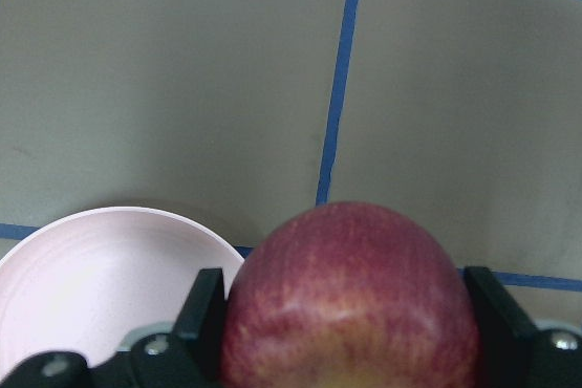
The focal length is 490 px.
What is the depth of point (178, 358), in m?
0.101
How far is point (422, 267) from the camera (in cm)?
12.8
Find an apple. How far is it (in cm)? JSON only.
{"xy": [351, 330], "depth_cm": 11.4}
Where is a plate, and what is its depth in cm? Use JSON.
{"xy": [104, 273], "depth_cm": 34.0}
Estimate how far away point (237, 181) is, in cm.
35.7
